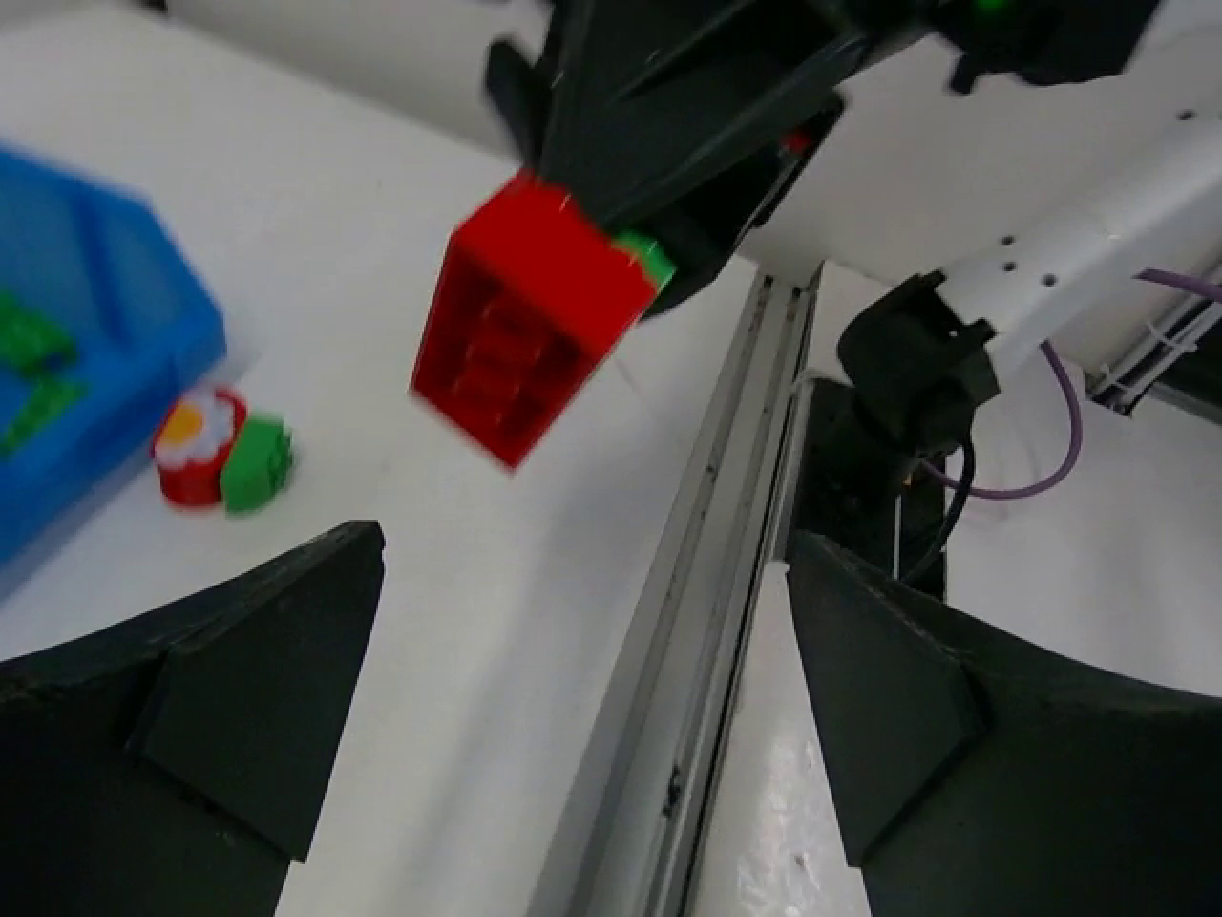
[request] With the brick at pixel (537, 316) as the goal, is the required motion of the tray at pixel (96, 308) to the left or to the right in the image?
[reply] right
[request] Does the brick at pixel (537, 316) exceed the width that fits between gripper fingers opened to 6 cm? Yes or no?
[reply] no
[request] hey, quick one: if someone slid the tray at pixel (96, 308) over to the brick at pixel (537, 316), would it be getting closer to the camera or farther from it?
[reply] closer
